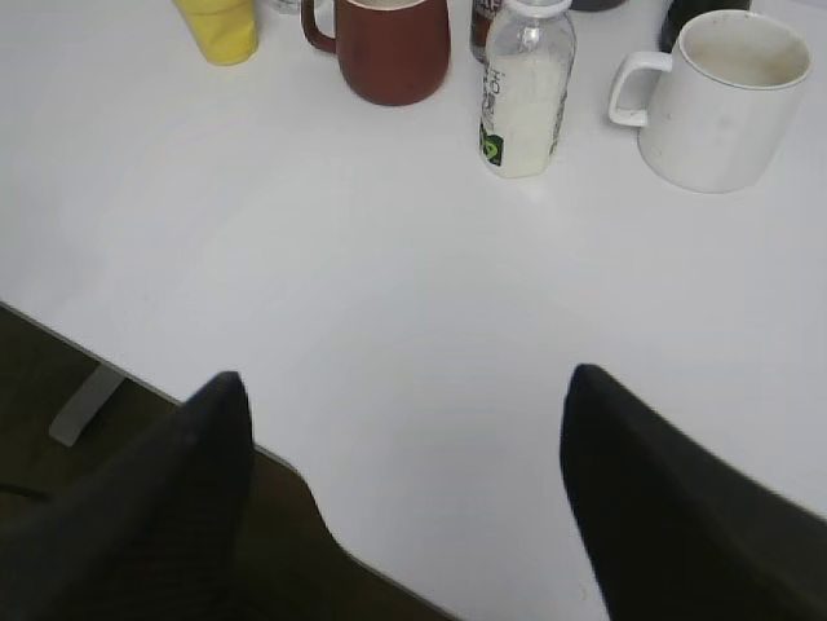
On the wrist camera, does the arm need to shift up or down to be pointed dead at the bottle at (533, 44)?
Answer: Move the hand up.
How far must I translate sideways so my jaws align with the bottle at (533, 44)?
Answer: Probably 0.079 m right.
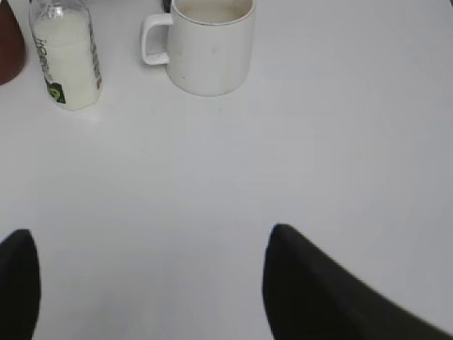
On the wrist camera, does the arm need to shift up or down to be pointed dead at the bottle at (59, 15)?
Answer: Move the hand up.
How far must I translate sideways so my jaws align with the milk at (66, 46)?
Answer: Probably 0.071 m left.
